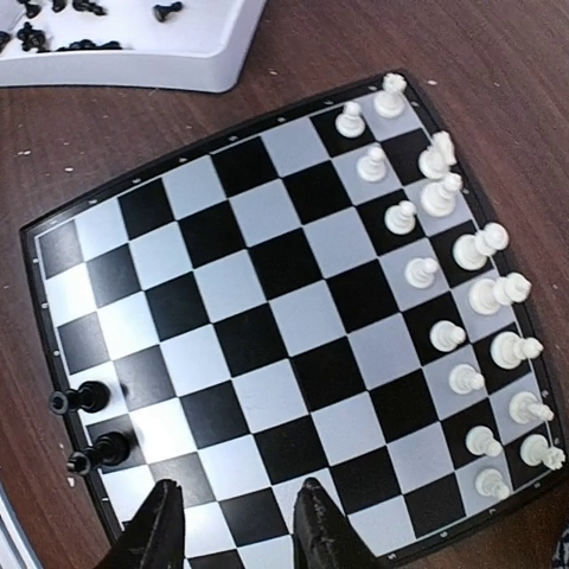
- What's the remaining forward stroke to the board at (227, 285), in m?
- Approximately 0.136 meters.
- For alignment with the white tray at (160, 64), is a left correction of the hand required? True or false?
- True.
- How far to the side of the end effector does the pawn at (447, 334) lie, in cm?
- 10.7 centimeters right.
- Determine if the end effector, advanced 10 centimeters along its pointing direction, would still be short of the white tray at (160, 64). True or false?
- True.
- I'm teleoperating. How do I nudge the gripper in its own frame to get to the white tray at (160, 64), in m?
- 0.049 meters left, then 0.123 meters up, then 0.211 meters forward.
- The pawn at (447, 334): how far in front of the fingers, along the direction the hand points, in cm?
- Approximately 9.5 centimeters.
